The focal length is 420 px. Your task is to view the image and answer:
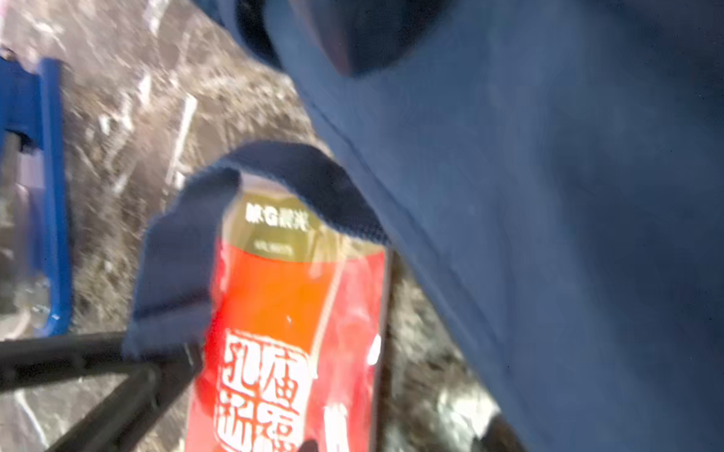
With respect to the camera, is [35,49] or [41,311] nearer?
[41,311]

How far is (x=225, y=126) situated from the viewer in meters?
0.163

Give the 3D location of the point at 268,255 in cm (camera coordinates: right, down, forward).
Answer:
(-3.0, 0.9, 13.8)

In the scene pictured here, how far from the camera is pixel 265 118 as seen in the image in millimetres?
149

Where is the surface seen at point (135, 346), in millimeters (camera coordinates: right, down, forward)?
(-67, 33, 133)

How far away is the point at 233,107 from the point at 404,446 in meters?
0.124

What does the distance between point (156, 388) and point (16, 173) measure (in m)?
0.187

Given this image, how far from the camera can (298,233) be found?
0.131 meters

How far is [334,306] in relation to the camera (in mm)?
123

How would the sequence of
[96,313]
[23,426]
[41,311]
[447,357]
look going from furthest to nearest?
[23,426]
[41,311]
[96,313]
[447,357]

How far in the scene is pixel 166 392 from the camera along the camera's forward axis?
141 millimetres

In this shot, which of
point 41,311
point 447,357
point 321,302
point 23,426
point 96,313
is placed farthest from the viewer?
point 23,426

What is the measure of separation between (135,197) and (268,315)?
108mm

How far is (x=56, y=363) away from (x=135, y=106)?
0.125 m

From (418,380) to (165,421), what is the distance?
124mm

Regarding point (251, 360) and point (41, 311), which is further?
point (41, 311)

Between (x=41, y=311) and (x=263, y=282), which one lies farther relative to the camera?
(x=41, y=311)

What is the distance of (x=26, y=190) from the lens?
252 mm

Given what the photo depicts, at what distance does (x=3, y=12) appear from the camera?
331 millimetres

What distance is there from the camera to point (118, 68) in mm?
217

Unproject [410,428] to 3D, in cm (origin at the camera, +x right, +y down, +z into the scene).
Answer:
(1.3, 5.0, 11.2)

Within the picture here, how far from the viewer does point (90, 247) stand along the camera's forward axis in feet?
0.750
